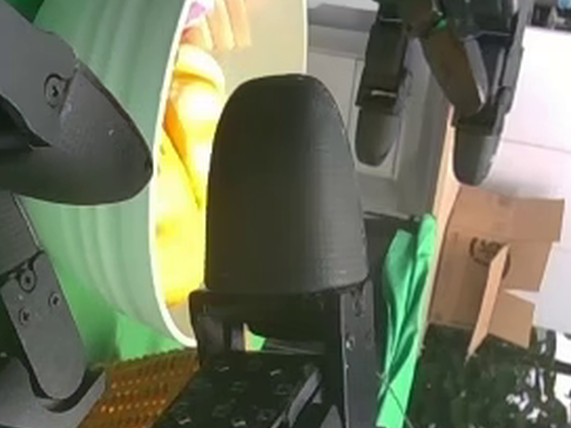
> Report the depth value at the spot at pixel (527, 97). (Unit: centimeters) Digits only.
252.3
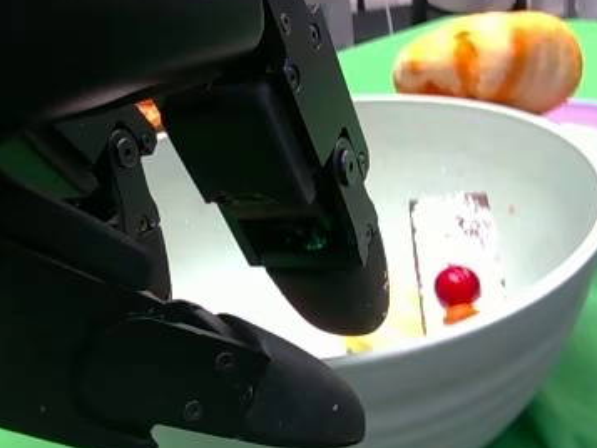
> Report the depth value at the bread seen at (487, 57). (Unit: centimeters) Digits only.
36.2
